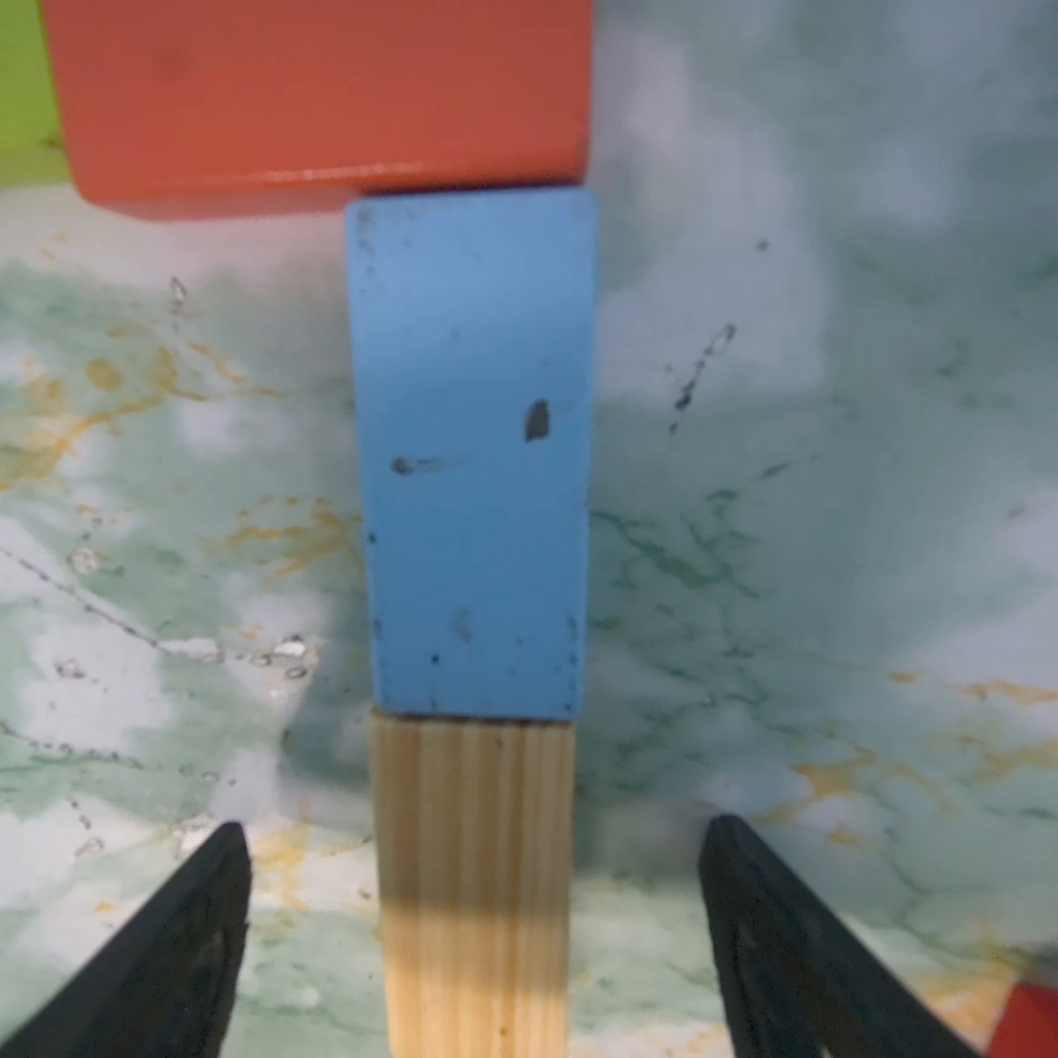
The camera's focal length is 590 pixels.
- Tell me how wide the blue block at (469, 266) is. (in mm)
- 28 millimeters.
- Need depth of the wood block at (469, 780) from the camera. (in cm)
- 8.3 centimeters.
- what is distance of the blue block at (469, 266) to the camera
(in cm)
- 6.7 centimeters.
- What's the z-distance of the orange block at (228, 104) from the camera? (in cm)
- 6.5 centimeters.
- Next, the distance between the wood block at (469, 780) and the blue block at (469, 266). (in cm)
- 6.3 centimeters.
